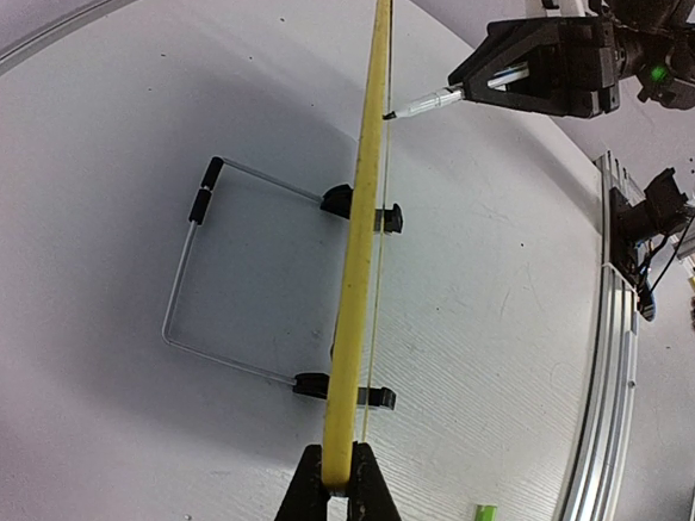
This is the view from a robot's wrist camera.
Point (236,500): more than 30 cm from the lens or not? No.
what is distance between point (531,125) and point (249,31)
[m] About 0.467 m.
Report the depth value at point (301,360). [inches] About 11.4 in.
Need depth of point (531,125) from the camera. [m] About 0.607 m.
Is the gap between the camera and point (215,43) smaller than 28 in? Yes.
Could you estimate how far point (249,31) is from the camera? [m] About 0.410 m.
